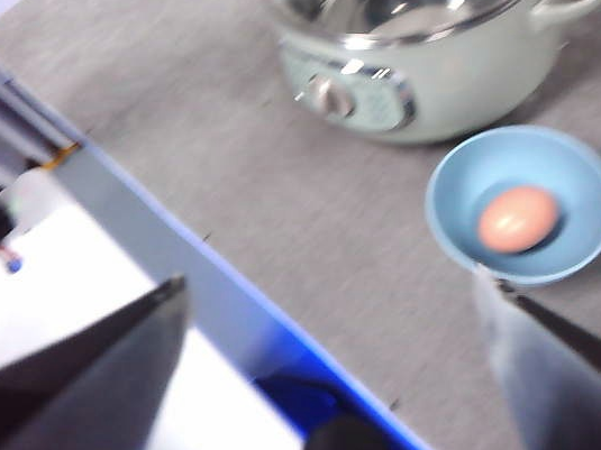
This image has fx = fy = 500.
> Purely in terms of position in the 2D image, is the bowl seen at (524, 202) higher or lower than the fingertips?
In the 2D image, the bowl seen at (524, 202) appears higher than the fingertips.
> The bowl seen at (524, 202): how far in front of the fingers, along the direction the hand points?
217 millimetres more.
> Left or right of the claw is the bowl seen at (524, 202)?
From what I can see, right.
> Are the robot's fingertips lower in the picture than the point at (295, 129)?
Yes.
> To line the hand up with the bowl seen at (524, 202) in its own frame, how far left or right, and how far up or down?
Go 133 millimetres right and 66 millimetres down.
